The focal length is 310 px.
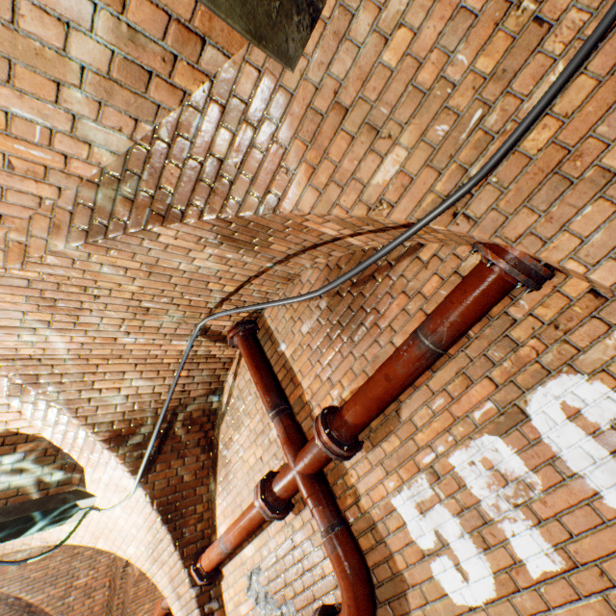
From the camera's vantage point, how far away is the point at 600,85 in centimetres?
118

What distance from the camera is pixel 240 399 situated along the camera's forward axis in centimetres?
350

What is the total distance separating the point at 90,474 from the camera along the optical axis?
10.8 ft

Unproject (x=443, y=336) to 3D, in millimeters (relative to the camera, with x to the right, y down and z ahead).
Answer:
(758, 159, 1727)

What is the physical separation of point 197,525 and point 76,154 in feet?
12.6

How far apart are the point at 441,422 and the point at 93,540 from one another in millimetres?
4720

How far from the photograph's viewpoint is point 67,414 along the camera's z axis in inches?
109

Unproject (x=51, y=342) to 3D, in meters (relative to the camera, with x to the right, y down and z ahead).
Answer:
(-2.03, 0.27, 2.44)

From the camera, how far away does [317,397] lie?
8.62ft

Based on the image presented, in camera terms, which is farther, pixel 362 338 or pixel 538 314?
pixel 362 338

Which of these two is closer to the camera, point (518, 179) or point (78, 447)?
point (518, 179)

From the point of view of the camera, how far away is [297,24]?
4.55 ft

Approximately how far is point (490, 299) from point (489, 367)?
15.3 inches

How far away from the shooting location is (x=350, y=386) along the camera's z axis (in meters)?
2.38

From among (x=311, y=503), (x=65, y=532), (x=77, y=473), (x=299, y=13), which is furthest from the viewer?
(x=65, y=532)

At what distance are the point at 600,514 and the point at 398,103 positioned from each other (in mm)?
2049

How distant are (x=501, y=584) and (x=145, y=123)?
2985mm

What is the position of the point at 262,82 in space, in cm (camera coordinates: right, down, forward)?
(-23, -113, 154)

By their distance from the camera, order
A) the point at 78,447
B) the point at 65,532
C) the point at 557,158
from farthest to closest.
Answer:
the point at 65,532 > the point at 78,447 > the point at 557,158

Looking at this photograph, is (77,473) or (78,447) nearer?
(78,447)

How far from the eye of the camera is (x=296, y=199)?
5.76 ft

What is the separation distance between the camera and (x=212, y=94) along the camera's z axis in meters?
1.57

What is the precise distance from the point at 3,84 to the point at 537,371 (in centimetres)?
276
